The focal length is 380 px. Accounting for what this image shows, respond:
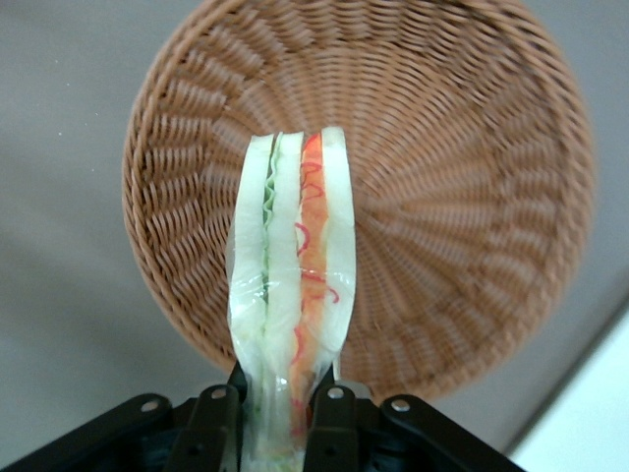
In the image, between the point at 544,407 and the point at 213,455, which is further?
the point at 544,407

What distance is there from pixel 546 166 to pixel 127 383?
38.6cm

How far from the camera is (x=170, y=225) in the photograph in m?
0.273

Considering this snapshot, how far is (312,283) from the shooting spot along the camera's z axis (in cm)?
14.0

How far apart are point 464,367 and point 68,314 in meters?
0.336

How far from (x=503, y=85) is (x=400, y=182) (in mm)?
87

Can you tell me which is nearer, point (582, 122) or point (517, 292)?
point (582, 122)

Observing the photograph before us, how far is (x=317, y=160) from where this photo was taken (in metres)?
0.158

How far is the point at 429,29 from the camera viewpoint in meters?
0.227

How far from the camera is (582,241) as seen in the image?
0.226 meters

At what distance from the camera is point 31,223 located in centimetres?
32.2

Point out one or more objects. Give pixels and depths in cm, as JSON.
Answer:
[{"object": "basket", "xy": [452, 197], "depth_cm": 26.9}, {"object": "sandwich", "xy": [293, 295], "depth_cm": 13.8}]

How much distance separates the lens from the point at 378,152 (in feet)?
0.886

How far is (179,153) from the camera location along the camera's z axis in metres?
0.265

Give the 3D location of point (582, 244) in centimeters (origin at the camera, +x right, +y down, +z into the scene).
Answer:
(15.8, 0.2, 22.6)

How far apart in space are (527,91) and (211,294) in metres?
0.250

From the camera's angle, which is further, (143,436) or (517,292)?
(517,292)

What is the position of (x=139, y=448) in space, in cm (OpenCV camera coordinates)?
(-4.8, 5.6, 10.1)
